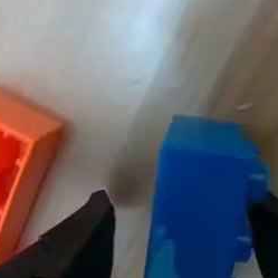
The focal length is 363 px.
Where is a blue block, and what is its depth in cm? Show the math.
Pixel: (200, 222)
Opposite edges: (151, 229), (250, 242)
Apparent span = √((250 - 151)² + (242 - 229)²) = 100 px
Actual span ≈ 2.2 cm
Distance = focal length · actual span / apparent span = 363 · 2.2 / 100 = 8.0 cm
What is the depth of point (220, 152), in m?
0.08
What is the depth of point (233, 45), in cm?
9.2
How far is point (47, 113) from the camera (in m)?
0.10
